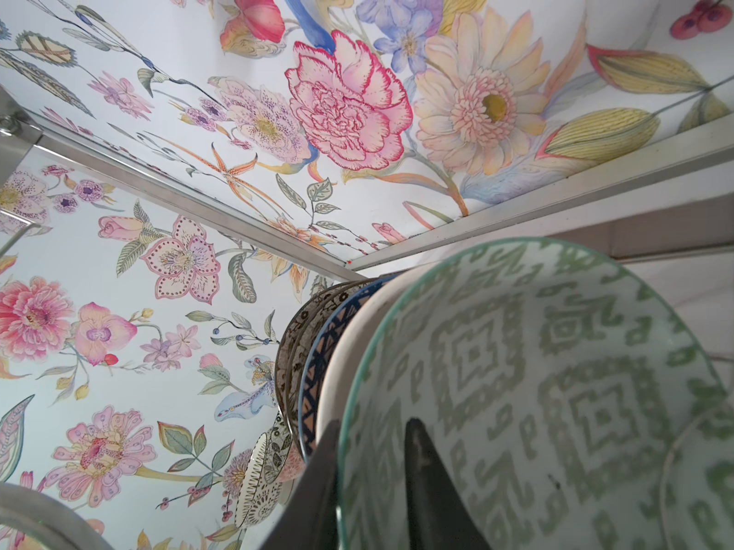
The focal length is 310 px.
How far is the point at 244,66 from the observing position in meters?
0.288

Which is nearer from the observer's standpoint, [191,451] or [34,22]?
[34,22]

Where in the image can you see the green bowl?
[538, 405]

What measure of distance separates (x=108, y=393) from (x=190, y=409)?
139 mm

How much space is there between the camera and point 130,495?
58.1cm

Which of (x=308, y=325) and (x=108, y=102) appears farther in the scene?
(x=108, y=102)

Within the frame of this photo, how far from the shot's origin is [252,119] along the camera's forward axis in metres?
0.359

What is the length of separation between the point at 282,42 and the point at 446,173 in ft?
0.603

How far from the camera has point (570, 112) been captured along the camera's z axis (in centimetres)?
20.8

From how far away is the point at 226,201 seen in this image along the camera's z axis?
0.639 m

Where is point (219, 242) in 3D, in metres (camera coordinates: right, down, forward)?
(-0.320, -0.067, 0.671)

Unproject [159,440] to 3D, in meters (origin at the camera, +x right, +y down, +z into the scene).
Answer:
(-0.395, 0.294, 0.604)

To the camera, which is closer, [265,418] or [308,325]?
[308,325]

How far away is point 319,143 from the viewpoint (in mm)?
355

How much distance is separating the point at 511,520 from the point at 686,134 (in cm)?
22.5

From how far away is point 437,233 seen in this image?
1.354ft

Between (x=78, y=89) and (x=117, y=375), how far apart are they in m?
0.448

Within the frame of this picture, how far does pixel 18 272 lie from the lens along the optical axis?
0.541 metres
